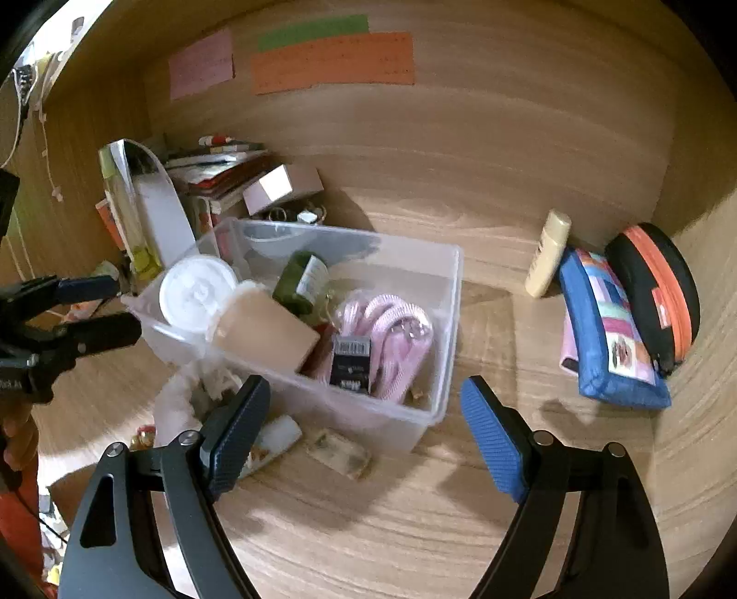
What is the depth value of the wooden desk at column 461, row 530?
around 13.4 cm

Which is nearer in depth, the white round lid at column 196, row 295 or the surface at column 384, row 232?
the white round lid at column 196, row 295

Which one's further back, the surface at column 475, row 378 or the surface at column 418, row 362?
the surface at column 418, row 362

Which sits in front relative to the camera, the surface at column 305, row 78 or the surface at column 357, row 531?
the surface at column 357, row 531

